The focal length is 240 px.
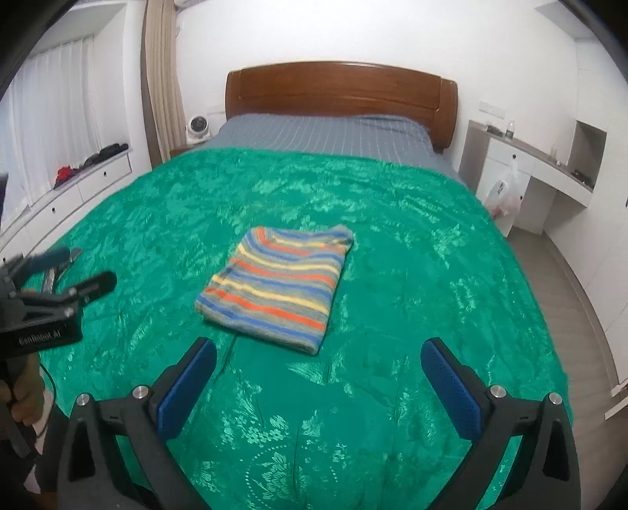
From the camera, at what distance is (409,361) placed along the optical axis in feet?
0.94

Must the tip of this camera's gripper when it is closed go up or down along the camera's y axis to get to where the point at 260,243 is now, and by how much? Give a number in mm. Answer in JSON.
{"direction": "up", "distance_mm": 84}

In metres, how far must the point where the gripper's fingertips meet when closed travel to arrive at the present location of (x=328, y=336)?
0.20

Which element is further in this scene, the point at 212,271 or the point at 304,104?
the point at 304,104

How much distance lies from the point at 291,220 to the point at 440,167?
35.76 inches

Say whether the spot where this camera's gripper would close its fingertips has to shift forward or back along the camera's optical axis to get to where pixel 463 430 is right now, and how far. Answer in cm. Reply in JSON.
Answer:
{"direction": "back", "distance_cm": 6.7}

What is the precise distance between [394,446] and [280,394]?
146mm

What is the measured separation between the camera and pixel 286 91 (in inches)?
56.28

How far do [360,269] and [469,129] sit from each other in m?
1.71

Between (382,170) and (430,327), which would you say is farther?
(382,170)

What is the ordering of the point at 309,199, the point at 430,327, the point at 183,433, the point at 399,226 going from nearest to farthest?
the point at 183,433, the point at 430,327, the point at 399,226, the point at 309,199

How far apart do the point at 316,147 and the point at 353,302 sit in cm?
102.0

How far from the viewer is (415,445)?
20.0 centimetres

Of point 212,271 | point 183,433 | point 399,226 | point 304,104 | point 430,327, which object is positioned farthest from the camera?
point 304,104

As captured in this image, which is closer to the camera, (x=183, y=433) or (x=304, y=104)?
(x=183, y=433)

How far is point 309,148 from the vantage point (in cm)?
111.4

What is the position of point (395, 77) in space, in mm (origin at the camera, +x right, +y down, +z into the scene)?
(542, -1313, 1202)

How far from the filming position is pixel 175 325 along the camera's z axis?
1.032 ft

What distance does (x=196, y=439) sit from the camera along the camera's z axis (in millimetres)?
197

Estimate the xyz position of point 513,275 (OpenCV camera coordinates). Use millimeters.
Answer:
(436, 15, 406)

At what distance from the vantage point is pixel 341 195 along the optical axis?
0.66 m

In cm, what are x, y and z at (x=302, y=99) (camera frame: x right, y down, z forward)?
(-10.1, -122.8, 143.6)

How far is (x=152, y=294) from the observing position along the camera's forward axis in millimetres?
357

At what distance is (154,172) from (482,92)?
2205mm

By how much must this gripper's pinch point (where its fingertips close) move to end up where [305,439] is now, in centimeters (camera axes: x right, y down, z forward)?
(-1.3, 14.6, 8.2)

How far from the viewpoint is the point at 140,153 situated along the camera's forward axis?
167.6cm

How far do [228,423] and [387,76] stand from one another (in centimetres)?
188.5
